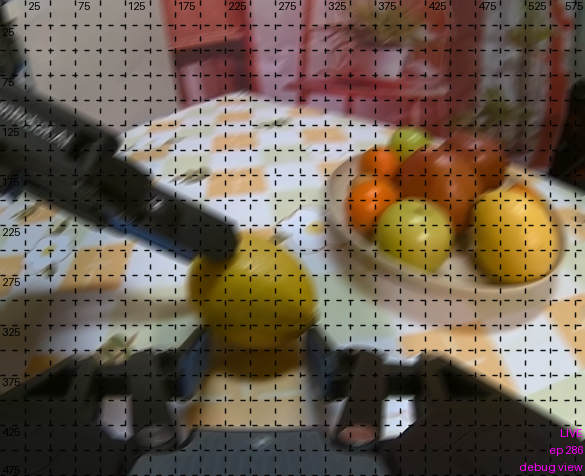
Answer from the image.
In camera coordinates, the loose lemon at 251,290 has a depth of 0.12 m.
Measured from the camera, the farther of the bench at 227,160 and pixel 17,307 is the bench at 227,160.
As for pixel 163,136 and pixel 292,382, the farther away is pixel 163,136.
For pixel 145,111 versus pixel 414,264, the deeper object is pixel 145,111.
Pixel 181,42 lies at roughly 0.72 m from the camera.
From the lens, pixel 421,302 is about 0.19 m away.
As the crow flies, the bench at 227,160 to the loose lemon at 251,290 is 0.27 m.
